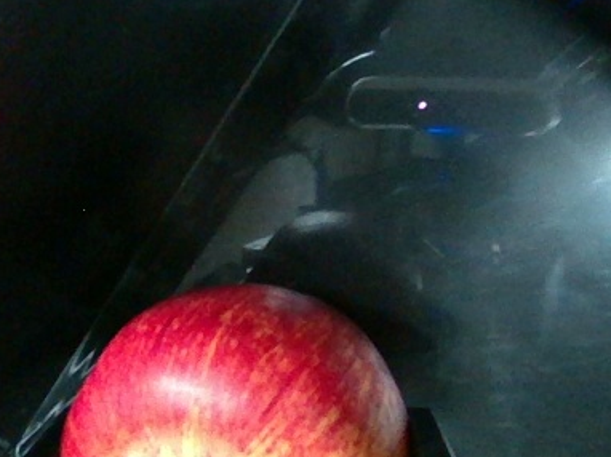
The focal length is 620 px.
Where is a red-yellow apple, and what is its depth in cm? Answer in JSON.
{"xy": [234, 443], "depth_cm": 11.4}
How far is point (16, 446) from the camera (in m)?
0.197
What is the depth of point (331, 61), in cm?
16.3
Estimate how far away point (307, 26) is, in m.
0.163
